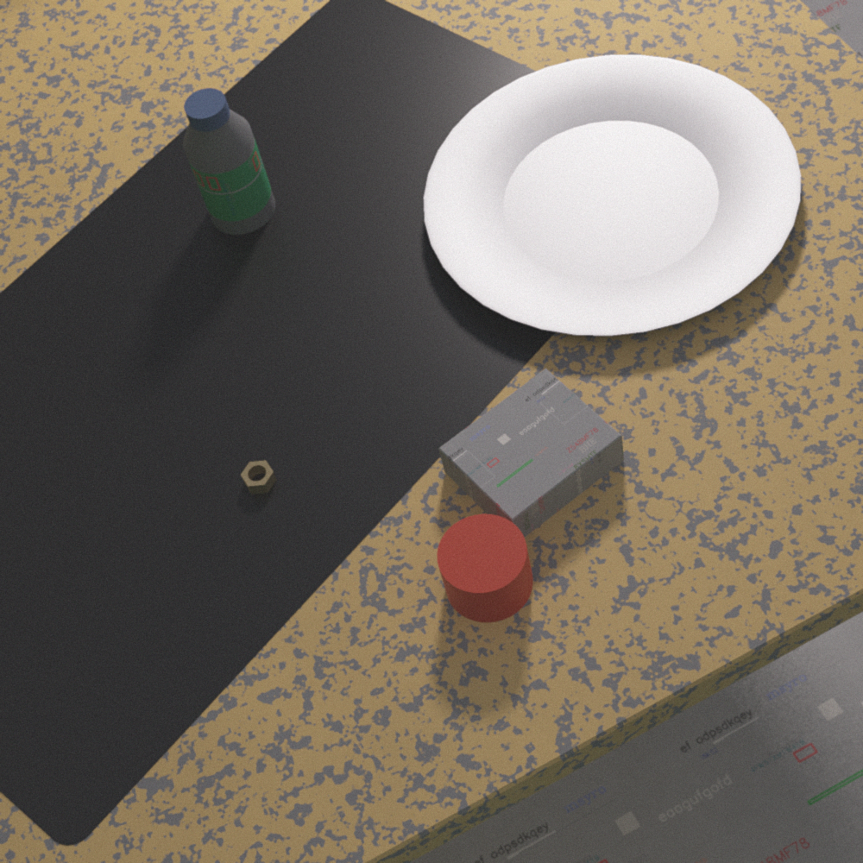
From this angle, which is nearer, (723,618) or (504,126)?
(723,618)

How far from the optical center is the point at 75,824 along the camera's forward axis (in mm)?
958

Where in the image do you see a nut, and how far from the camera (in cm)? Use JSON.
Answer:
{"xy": [255, 470], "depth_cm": 107.7}

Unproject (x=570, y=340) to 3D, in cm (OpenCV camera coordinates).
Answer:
(9.5, -6.3, 110.6)

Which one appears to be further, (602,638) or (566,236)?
(566,236)

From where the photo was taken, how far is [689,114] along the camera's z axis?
1195 millimetres

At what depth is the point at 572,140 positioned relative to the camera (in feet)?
3.954

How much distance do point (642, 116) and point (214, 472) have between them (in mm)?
420

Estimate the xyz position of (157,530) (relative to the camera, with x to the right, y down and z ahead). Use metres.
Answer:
(-0.182, 0.066, 1.068)

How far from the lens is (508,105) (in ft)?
4.006

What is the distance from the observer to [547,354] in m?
1.102

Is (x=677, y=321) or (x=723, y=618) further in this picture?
(x=677, y=321)

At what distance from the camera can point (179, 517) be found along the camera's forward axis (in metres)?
1.071

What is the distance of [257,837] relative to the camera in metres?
0.937

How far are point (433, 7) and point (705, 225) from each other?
33.1cm

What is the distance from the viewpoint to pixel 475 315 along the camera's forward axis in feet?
3.707

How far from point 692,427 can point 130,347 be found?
40.6 cm

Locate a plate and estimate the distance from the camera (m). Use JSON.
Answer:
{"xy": [612, 195], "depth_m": 1.168}

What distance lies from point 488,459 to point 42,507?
30.9 centimetres
